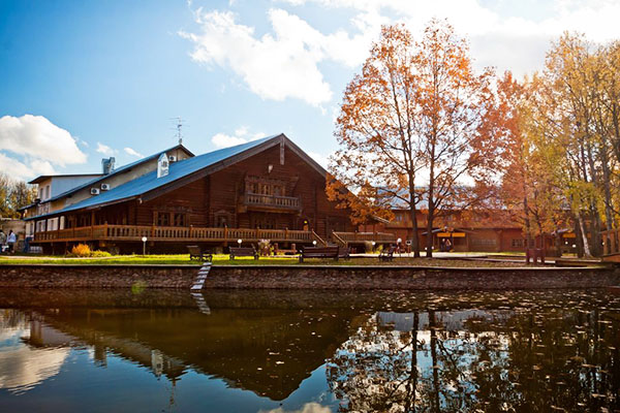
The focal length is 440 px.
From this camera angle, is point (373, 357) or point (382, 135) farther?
point (382, 135)

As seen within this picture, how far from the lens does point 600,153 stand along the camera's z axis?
72.0 ft

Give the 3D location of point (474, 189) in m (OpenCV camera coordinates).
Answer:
(8.69, -0.90, 23.03)

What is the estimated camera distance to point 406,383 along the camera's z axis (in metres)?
5.70

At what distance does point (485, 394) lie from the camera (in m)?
5.23

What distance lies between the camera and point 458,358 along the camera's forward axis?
6.82 meters

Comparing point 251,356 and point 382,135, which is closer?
point 251,356

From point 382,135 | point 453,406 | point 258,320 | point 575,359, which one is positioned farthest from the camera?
point 382,135

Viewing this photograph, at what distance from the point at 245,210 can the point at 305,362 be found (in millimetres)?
25617

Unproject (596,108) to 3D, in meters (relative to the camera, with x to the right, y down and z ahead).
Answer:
(14.67, -5.00, 22.34)

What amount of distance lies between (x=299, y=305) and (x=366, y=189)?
1250 cm

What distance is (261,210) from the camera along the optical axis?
1284 inches

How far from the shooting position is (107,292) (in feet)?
50.9

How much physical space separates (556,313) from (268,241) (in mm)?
19661

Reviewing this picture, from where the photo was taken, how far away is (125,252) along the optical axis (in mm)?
27078

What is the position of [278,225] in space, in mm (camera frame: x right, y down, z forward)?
(-2499, 1516, 34625)

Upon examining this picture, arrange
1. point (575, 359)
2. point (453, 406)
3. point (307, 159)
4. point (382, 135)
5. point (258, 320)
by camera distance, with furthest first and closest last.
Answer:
1. point (307, 159)
2. point (382, 135)
3. point (258, 320)
4. point (575, 359)
5. point (453, 406)

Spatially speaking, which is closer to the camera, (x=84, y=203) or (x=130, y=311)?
(x=130, y=311)

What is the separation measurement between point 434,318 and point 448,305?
2.51m

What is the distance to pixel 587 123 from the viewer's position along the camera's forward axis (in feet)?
74.0

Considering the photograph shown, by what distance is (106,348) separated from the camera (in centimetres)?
756

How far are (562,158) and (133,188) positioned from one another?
95.9ft

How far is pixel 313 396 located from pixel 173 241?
24225 mm
